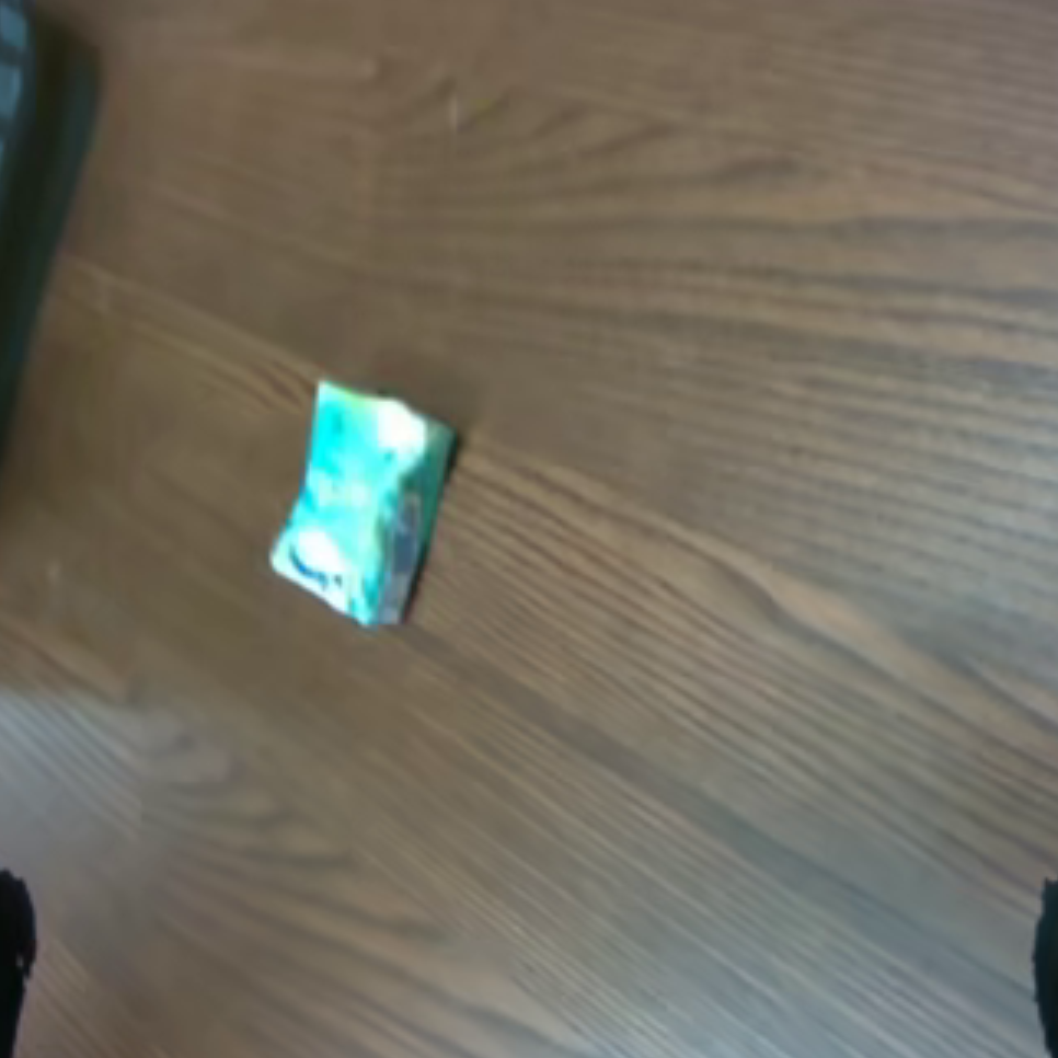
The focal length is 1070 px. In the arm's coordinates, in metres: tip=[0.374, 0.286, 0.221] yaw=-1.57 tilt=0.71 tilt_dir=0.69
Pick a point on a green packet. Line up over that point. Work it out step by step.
Green packet: pixel (359, 520)
Going straight down, the gripper lands at: (956, 728)
Error right in the picture ≈ -0.186 m
Error up in the picture ≈ 0.063 m
Picture right, in the arm's axes = (cos(yaw), sin(yaw)) = (cos(-1.57), sin(-1.57)) = (0.001, -1.000)
Picture up, in the arm's axes = (-sin(yaw), cos(yaw)) = (1.000, 0.001)
Move = error right * picture right + error up * picture up = -0.186 * (0.001, -1.000) + 0.063 * (1.000, 0.001) = (0.063, 0.186) m
New position = tip + move = (0.374, 0.286) + (0.063, 0.186) = (0.437, 0.472) m
Distance to move = sqrt(0.063^2 + 0.186^2) = 0.196 m
Lined up to begin with (within 0.02 m)? 0.196 >= 0.02, so no
